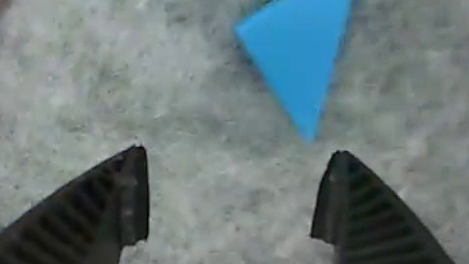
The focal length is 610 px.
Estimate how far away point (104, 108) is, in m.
0.154
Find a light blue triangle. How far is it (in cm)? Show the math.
Pixel: (303, 37)
Opposite edges: (248, 17), (339, 44)
Size in pixels = √((339 − 248)² + (44 − 17)²) = 95 px
Real size ≈ 2.3 cm
Distance from the camera = focal length × real size ÷ size in pixels = 610 × 2.3 ÷ 95 = 14.8 cm
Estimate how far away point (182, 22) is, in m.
0.148
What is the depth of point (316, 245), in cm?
17.1
